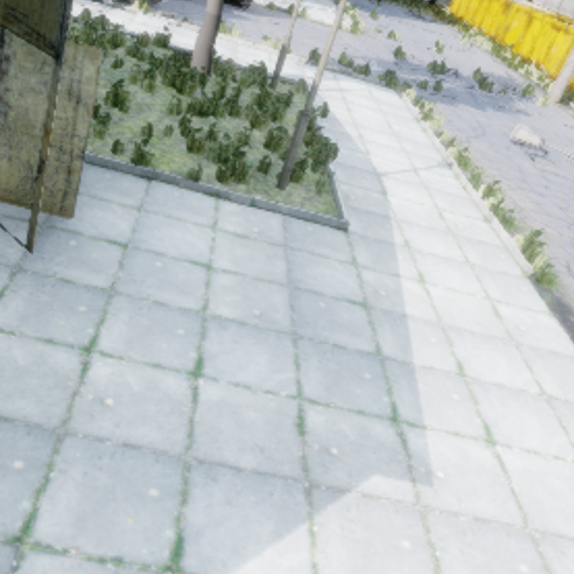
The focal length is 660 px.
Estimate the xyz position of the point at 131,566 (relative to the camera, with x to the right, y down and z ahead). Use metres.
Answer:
(-1.03, 1.81, 4.50)

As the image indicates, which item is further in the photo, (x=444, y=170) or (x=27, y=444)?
(x=444, y=170)

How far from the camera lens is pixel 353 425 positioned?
6384 millimetres

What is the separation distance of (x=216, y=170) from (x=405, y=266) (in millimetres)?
3169

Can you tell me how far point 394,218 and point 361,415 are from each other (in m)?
5.21

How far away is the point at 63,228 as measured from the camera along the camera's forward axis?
761 centimetres

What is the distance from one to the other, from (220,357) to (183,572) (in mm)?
2337

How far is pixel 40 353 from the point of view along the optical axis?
19.1 feet

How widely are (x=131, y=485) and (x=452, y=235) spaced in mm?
7701

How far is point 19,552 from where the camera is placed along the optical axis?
4.32 m

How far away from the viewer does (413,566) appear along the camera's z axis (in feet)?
17.3

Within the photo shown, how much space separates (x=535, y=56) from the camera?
112ft

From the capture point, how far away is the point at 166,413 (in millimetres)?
5731

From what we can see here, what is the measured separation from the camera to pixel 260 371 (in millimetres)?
6595

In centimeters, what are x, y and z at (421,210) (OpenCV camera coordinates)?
(234, -140, 1177)

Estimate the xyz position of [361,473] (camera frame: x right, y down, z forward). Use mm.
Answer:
(617, 1562, 5904)

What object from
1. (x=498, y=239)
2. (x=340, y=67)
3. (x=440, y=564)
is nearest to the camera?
(x=440, y=564)

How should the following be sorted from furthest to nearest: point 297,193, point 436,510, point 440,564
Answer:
point 297,193, point 436,510, point 440,564

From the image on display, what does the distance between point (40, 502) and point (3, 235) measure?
352cm

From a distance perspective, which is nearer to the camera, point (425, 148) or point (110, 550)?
point (110, 550)

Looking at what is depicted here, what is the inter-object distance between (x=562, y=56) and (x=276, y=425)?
1230 inches

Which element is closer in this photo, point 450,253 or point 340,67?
point 450,253

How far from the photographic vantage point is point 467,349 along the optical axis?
8.23 metres
